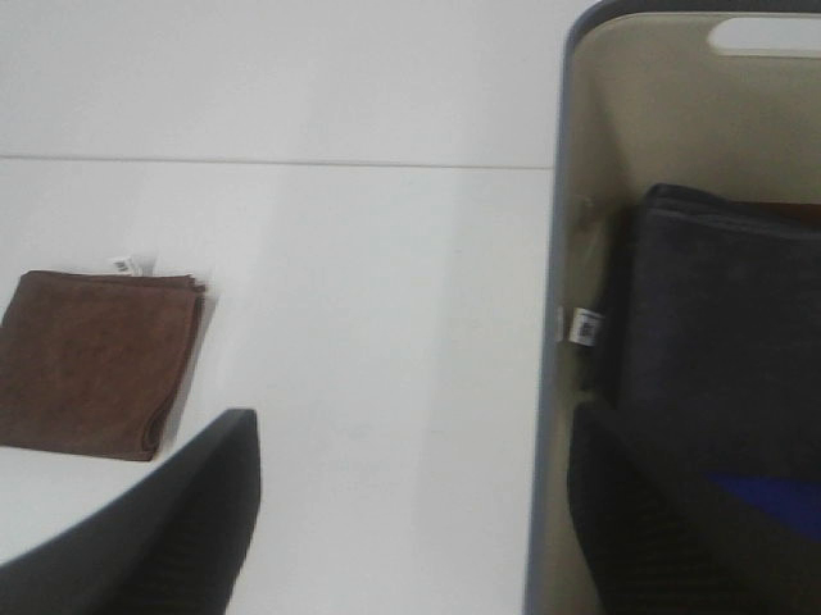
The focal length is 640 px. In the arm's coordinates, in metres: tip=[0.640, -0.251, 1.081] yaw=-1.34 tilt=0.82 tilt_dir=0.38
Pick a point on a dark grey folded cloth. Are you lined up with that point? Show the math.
Dark grey folded cloth: pixel (719, 322)
Where the gripper would land if lowered vertically: (482, 554)
Error right in the picture ≈ 0.166 m
Error up in the picture ≈ 0.139 m
Picture right, in the arm's axes = (cos(yaw), sin(yaw)) = (cos(-1.34), sin(-1.34)) = (0.229, -0.973)
Picture up, in the arm's axes = (-sin(yaw), cos(yaw)) = (0.973, 0.229)
Move = error right × picture right + error up × picture up = 0.166 × (0.229, -0.973) + 0.139 × (0.973, 0.229) = (0.173, -0.130) m
New position = tip + move = (0.640, -0.251) + (0.173, -0.130) = (0.813, -0.381) m
Distance to move = √(0.173² + (-0.130)²) = 0.216 m
Lined up (within 0.02 m)? 0.216 ≥ 0.02, so no
